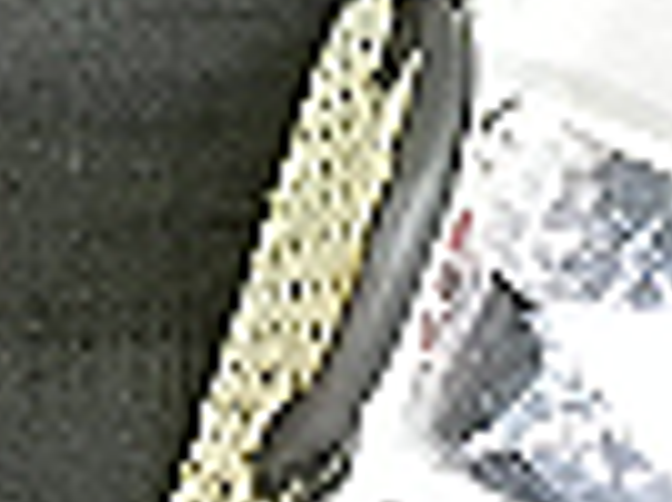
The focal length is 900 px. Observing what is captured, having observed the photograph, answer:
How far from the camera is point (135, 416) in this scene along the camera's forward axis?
1.251 ft

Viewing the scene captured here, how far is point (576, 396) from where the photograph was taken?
345mm

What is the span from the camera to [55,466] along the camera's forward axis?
370mm

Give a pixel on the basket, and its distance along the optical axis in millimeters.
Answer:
(285,326), 310 millimeters

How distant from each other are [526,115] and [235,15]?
143 millimetres

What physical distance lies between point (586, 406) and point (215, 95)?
0.207 metres

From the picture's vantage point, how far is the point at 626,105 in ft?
1.355

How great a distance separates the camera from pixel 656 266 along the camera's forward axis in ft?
1.184

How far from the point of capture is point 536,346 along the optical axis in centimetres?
34.6

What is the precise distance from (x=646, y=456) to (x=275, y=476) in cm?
17.8

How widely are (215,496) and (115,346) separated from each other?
9.4 centimetres

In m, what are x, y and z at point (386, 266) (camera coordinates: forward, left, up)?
(0.196, -0.011, -0.003)

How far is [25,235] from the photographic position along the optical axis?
377 millimetres

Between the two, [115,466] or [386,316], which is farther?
[115,466]

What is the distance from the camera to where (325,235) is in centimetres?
30.3

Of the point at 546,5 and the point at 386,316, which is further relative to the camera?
the point at 546,5

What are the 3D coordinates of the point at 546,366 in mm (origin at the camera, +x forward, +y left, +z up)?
(343, -79, -43)
